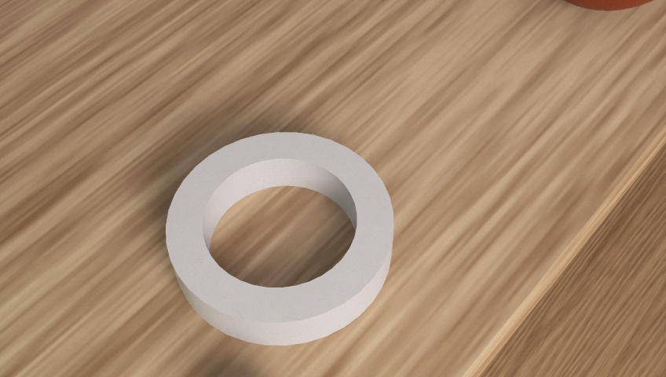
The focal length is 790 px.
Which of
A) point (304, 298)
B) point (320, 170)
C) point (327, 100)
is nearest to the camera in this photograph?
point (304, 298)

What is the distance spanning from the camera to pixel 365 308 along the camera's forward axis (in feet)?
1.26

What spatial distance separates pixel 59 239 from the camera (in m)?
0.41

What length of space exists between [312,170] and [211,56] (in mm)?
123

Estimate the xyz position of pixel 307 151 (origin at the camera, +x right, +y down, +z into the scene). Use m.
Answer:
(-0.013, -0.019, 0.413)

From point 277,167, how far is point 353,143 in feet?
0.17

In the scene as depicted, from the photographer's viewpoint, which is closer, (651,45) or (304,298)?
(304,298)

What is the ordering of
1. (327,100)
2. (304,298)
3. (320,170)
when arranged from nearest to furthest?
1. (304,298)
2. (320,170)
3. (327,100)

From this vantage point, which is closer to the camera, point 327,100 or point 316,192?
point 316,192

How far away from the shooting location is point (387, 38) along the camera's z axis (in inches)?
19.51

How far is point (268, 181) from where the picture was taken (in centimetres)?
42.5

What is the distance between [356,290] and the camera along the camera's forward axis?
14.34 inches

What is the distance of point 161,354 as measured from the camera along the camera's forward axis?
37.4cm

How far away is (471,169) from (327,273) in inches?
4.46

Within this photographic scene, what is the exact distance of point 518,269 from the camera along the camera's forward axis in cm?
39.7

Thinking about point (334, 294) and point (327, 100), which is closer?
point (334, 294)

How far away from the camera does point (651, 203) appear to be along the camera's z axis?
1.19 metres

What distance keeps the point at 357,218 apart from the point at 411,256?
0.04m

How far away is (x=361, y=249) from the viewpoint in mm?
377

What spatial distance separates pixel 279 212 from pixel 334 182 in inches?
1.36

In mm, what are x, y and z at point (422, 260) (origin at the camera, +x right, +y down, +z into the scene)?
(45, 36, 401)

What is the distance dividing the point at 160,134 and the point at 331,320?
0.524 ft

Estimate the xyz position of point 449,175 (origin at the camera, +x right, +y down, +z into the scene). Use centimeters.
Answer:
(6.4, -0.7, 43.2)
